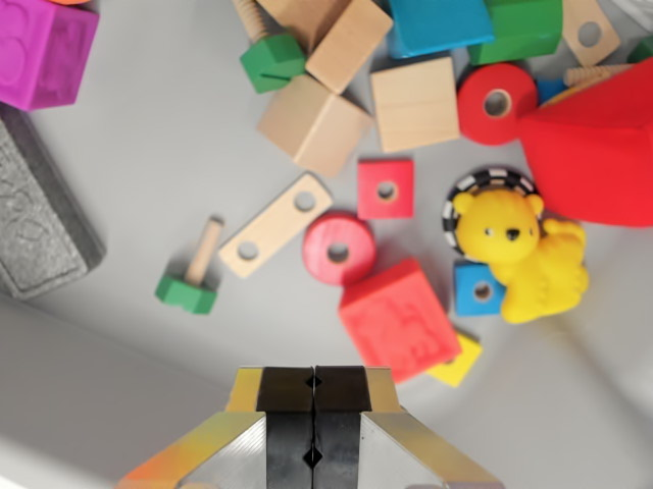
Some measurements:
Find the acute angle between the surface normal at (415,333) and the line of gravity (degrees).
11°

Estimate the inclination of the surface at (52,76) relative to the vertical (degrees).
1°

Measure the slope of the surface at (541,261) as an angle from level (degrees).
24°

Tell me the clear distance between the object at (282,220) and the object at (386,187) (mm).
17 millimetres

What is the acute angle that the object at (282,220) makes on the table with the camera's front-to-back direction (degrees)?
48°

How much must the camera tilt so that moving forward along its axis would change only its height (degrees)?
17°

